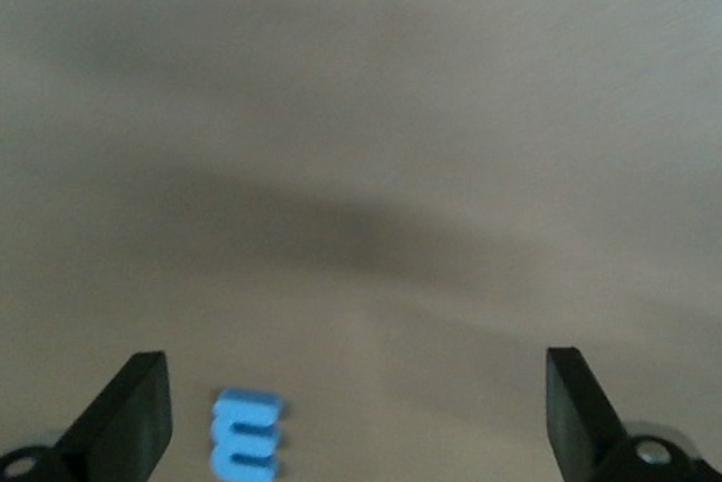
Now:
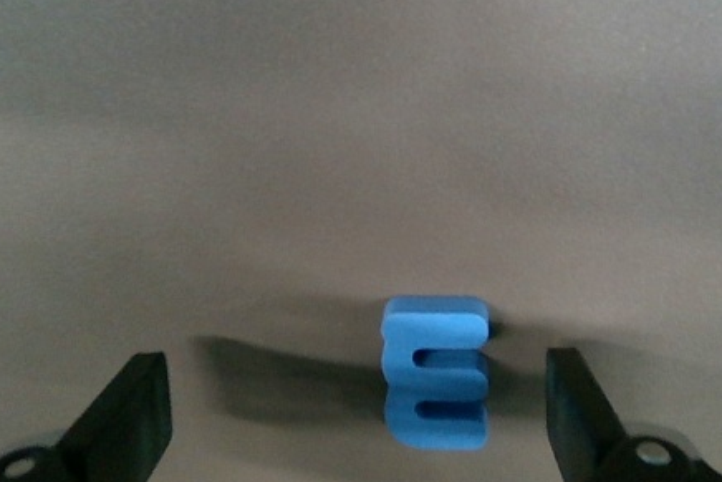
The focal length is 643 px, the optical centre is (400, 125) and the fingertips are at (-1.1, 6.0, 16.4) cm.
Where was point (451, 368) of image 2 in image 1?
[254, 435]
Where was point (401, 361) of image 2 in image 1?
[222, 430]
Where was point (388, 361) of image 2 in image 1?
[214, 428]
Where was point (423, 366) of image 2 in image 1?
[235, 432]
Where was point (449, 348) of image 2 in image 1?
[252, 424]
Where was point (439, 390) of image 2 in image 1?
[245, 450]
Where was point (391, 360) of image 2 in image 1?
[217, 428]
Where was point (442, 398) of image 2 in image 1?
[246, 456]
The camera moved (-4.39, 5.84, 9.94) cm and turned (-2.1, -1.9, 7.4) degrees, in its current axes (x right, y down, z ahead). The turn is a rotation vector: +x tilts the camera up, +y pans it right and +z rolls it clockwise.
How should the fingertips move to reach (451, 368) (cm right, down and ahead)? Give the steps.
In image 1: (254, 435)
Lens distortion: small
Without the rotation = (254, 435) rotated by (2.1, 1.9, -7.4) degrees = (317, 419)
Parallax in x = 317 - 451 = -134 px
Pixels from centre = 317 - 400 = -83 px
Depth = (focal length * move right - pixels from centre * move ahead) / parallax = (643 * (-4.39) - (-83) * 9.94) / (-134) = (-2822.77 - (-825.02)) / (-134) = -1997.75 / (-134) = 14.9 cm
Right of the camera = (x - centre x) * depth / focal length = (451 - 400) * 14.9 / 643 = 1.2 cm
Down from the camera = (y - centre y) * depth / focal length = (368 - 125) * 14.9 / 643 = 5.6 cm
Offset = (right, down, depth) - fingertips = (1.2, 5.6, 14.9) - (-1.1, 6.0, 16.4) = (2.3, -0.4, -1.5) cm
Would the fingertips close on that exact spot? maybe
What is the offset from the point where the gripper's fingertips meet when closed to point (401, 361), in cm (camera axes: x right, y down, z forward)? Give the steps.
In image 1: (222, 430)
Lens distortion: small
Without the rotation = (222, 430) rotated by (2.1, 1.9, -7.4) degrees = (286, 418)
Parallax in x = 286 - 401 = -115 px
Pixels from centre = 286 - 400 = -114 px
Depth = (focal length * move right - pixels from centre * move ahead) / parallax = (643 * (-4.39) - (-114) * 9.94) / (-115) = (-2822.77 - (-1133.16)) / (-115) = -1689.61 / (-115) = 14.7 cm
Right of the camera = (x - centre x) * depth / focal length = (401 - 400) * 14.7 / 643 = 0.0 cm
Down from the camera = (y - centre y) * depth / focal length = (361 - 125) * 14.7 / 643 = 5.4 cm
Offset = (right, down, depth) - fingertips = (0.0, 5.4, 14.7) - (-1.1, 6.0, 16.4) = (1.1, -0.6, -1.7) cm
Would the fingertips close on that exact spot? yes
